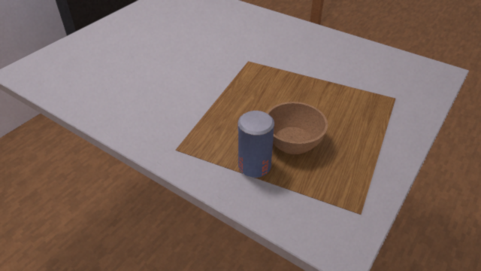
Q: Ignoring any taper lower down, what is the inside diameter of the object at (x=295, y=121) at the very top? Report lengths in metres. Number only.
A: 0.12
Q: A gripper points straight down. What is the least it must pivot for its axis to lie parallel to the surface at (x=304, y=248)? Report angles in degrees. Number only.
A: 90
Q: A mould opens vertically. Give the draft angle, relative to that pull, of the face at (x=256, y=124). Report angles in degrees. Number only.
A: 90
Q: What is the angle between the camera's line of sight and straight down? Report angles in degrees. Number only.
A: 47
